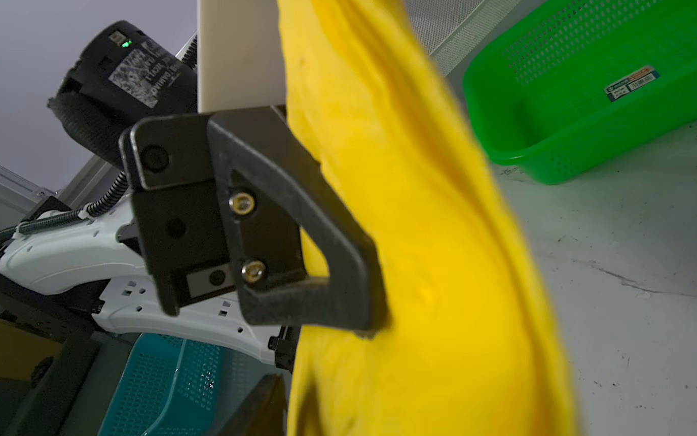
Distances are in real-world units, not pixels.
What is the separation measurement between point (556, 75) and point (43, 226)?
65.9 cm

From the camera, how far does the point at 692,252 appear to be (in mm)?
282

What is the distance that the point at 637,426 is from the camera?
0.259 meters

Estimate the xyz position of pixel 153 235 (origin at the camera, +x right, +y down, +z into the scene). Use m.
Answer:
(-0.064, 0.005, 0.120)

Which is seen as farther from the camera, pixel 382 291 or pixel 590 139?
pixel 590 139

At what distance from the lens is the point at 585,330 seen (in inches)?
12.41

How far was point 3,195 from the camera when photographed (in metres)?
0.568

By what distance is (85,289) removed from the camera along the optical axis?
0.378m

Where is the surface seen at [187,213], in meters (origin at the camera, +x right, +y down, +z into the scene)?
(-0.054, -0.002, 0.120)

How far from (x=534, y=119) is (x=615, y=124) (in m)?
0.173

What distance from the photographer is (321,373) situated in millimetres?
89

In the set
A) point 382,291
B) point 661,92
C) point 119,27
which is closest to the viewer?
point 382,291

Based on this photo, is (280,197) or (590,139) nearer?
(280,197)

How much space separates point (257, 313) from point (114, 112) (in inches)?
5.05

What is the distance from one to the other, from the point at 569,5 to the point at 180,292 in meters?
0.580

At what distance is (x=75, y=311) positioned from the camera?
38.3 cm

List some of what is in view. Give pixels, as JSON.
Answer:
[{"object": "napkin", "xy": [423, 267]}]

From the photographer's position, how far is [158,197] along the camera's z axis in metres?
0.116
